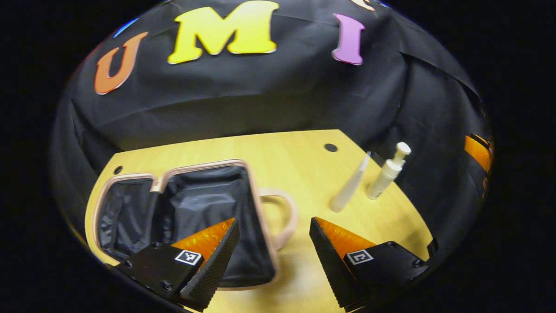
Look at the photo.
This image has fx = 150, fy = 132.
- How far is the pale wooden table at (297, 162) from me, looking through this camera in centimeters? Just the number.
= 43.9
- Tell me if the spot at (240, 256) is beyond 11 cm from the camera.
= Yes
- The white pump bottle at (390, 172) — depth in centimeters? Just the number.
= 26.6
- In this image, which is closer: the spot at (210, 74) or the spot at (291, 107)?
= spot at (210, 74)
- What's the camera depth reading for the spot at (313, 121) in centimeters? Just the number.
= 56.9
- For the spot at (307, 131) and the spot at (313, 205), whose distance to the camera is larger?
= spot at (307, 131)
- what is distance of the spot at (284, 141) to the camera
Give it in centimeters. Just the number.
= 52.5
